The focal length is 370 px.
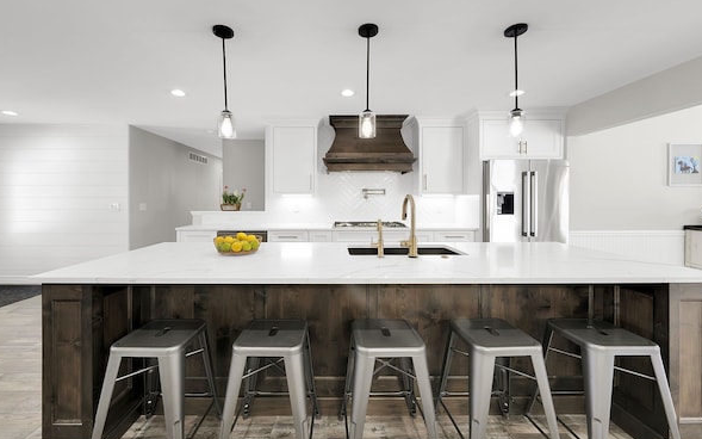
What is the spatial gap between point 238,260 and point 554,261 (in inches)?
67.9

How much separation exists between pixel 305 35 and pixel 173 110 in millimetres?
2645

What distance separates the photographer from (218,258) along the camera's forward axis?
213 centimetres

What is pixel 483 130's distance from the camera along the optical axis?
4.33 metres

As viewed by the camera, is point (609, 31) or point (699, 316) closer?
point (699, 316)

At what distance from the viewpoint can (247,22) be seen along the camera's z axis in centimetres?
222

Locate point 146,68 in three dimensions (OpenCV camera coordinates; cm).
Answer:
(-167, -123, 298)

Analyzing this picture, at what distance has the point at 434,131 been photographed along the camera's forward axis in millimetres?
4706

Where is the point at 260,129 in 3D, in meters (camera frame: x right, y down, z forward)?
(-1.35, -1.34, 5.47)

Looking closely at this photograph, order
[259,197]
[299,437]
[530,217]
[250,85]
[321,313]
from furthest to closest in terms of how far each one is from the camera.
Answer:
[259,197]
[530,217]
[250,85]
[321,313]
[299,437]

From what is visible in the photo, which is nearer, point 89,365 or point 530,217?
point 89,365

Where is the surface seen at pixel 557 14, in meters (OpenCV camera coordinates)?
(1.20, -1.20, 2.16)

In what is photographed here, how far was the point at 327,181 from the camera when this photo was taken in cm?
516

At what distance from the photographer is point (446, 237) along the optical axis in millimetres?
4558

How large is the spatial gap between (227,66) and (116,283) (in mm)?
2002

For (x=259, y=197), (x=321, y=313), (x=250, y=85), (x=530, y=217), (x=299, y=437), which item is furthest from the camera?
(x=259, y=197)

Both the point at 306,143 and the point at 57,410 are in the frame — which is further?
the point at 306,143

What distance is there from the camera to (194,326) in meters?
1.80

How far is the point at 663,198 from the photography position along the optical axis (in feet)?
15.5

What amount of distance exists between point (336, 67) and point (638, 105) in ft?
9.20

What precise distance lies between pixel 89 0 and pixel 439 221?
170 inches

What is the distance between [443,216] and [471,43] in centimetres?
291

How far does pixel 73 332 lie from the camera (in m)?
1.68
